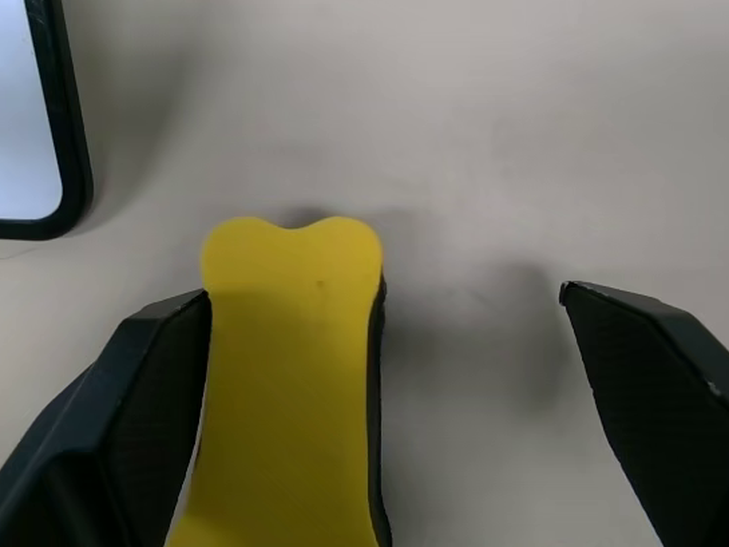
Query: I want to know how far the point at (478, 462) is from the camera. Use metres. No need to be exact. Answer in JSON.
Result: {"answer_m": 0.11}
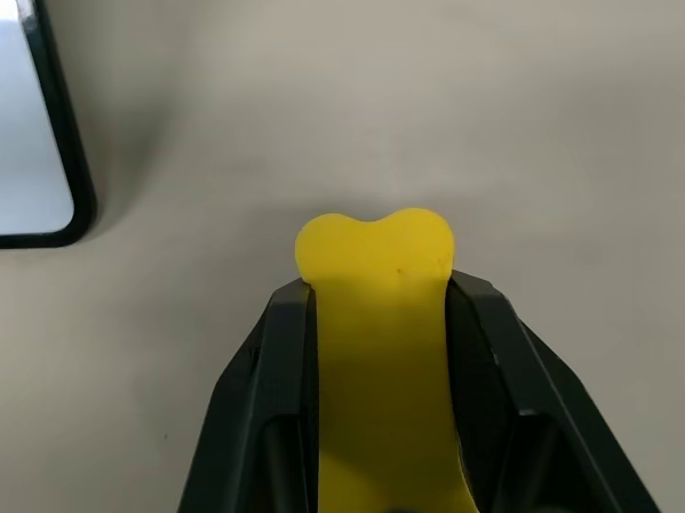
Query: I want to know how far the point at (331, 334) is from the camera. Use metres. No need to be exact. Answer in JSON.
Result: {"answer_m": 0.09}
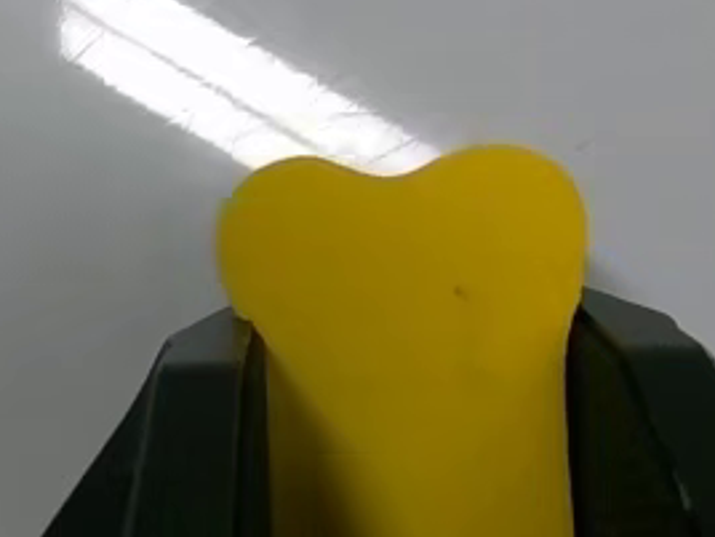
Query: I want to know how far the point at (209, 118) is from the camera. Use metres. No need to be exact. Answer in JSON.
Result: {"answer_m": 0.12}
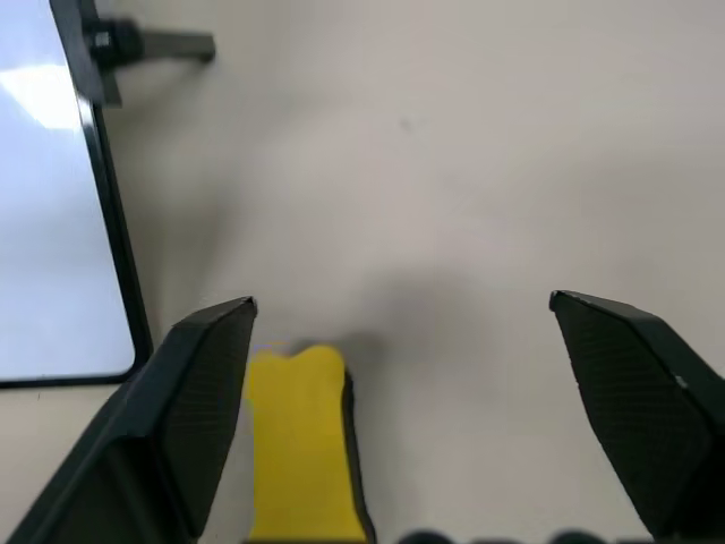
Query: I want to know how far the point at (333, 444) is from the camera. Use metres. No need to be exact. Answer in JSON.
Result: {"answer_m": 0.15}
